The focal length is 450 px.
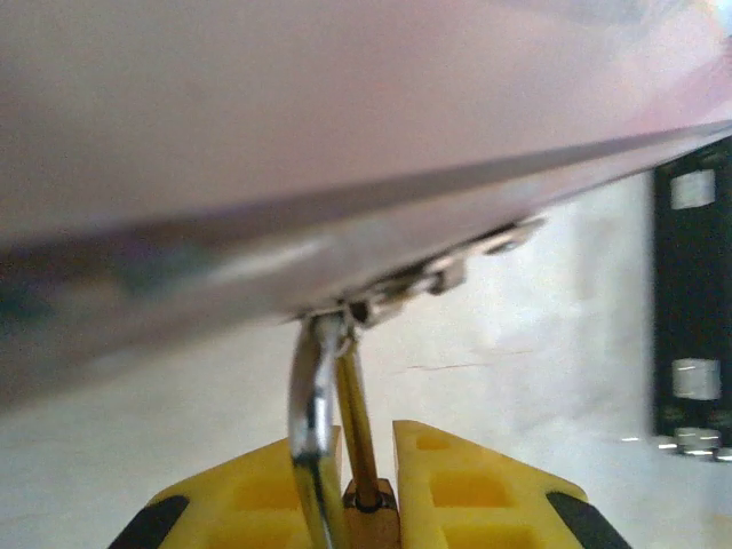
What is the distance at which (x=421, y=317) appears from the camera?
19.1 centimetres

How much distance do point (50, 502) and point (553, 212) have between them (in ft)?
0.923

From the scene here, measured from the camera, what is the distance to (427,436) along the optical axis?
3.22 inches

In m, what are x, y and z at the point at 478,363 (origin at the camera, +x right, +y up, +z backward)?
(0.058, -0.042, -0.218)

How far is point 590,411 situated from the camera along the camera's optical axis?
12.14 inches

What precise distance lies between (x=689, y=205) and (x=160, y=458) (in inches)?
18.43

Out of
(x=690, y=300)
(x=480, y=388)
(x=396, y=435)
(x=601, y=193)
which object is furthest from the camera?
(x=690, y=300)

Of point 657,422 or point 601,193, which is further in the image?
point 657,422

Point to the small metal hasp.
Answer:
[446, 268]

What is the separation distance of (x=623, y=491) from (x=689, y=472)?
20.3cm

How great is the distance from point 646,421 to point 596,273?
0.537ft

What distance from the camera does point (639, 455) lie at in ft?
1.228

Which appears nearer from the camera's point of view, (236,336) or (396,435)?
(396,435)

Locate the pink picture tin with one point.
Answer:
(342, 104)

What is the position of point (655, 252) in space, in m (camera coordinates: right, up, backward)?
(0.281, 0.023, -0.422)

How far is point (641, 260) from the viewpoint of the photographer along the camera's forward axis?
40.4 centimetres

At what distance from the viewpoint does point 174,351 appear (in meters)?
0.121

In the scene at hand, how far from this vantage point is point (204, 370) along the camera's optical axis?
12.6cm

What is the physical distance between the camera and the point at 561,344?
11.09 inches
